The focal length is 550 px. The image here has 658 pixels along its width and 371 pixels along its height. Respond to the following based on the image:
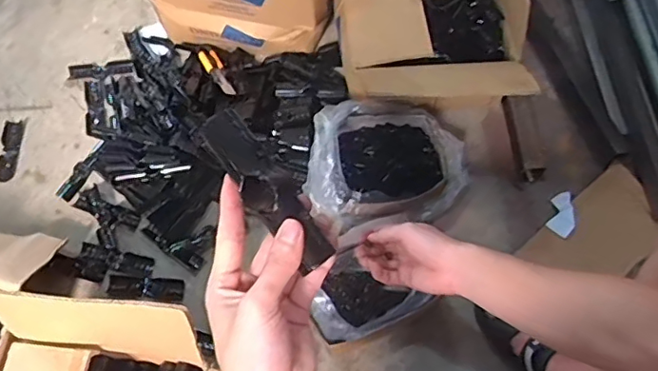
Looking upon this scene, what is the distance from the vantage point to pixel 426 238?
644 millimetres

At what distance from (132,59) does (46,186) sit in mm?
303

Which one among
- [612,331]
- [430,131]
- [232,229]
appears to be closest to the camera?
[232,229]

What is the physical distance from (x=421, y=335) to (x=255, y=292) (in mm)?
568

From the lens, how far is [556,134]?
3.267 ft

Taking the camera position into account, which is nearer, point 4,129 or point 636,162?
point 636,162

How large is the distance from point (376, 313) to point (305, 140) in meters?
0.32

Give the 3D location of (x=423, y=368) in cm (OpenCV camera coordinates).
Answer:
(14.5, 28.0, 84.1)

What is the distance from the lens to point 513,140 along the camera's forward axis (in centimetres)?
99.9

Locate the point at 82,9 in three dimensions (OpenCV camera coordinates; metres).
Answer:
(-0.535, -0.380, 1.192)

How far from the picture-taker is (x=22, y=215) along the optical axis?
0.98 m

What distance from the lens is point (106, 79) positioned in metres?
1.09

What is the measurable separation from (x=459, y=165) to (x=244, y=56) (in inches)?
19.22

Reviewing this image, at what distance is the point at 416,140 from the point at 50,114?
2.325ft

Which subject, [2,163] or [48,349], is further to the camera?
[2,163]

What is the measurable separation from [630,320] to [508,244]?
42.3 cm

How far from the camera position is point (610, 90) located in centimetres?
100.1

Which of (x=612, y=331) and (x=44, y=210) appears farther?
(x=44, y=210)

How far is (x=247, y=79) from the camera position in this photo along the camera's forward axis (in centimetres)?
103.2

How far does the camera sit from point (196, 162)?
95.4 centimetres

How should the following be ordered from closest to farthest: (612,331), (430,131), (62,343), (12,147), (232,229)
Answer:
1. (232,229)
2. (612,331)
3. (62,343)
4. (430,131)
5. (12,147)

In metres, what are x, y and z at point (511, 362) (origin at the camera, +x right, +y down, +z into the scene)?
(0.283, 0.276, 0.856)

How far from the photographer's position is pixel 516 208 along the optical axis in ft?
3.12
